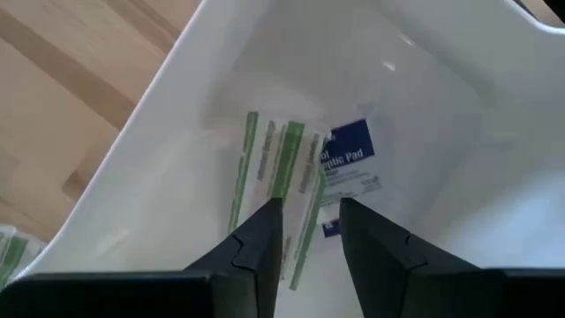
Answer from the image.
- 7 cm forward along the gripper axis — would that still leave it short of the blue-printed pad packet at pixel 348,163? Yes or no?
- no
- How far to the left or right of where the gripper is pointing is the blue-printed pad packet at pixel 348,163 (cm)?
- Probably 1.9 cm to the right.
